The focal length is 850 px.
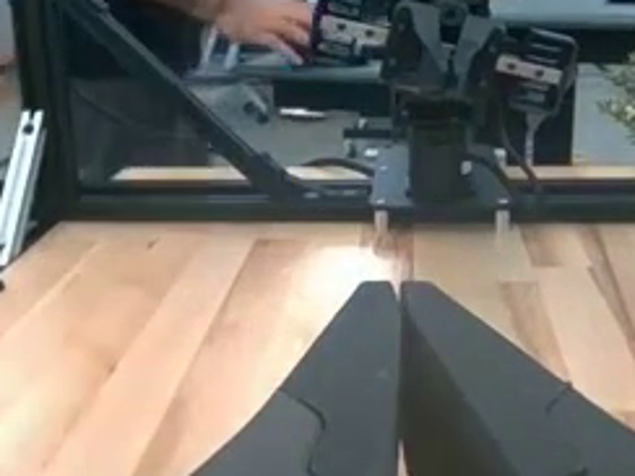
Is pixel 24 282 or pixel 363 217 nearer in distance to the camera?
pixel 24 282

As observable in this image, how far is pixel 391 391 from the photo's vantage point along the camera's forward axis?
0.075m

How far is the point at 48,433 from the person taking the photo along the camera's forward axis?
1.568 ft

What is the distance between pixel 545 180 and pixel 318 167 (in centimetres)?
24.5

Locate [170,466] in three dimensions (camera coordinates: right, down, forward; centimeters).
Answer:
(-7.6, 11.7, 44.5)

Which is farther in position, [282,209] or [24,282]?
[282,209]

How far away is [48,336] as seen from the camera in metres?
0.587

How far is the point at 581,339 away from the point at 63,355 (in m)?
0.339

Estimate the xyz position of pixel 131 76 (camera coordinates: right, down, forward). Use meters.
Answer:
(-0.185, -0.161, 0.826)

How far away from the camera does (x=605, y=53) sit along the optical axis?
1.054 meters

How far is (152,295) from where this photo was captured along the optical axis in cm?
64.6

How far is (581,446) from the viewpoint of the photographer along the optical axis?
65mm

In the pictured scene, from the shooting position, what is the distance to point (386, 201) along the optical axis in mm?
757

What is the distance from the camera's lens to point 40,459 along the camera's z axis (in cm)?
45.5

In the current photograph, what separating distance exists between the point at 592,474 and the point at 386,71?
0.519 metres

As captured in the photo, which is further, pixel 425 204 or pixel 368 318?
pixel 425 204

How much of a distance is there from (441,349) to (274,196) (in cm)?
71.1

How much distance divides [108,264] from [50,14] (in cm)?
24.0

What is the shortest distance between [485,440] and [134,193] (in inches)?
32.01

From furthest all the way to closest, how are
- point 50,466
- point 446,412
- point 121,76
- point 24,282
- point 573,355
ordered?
point 121,76 > point 24,282 > point 573,355 > point 50,466 > point 446,412

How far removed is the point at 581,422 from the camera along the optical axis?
0.226ft

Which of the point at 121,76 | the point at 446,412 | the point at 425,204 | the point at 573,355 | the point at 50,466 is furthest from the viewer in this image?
the point at 121,76

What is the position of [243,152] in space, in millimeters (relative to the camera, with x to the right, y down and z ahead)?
(-69, -81, 781)
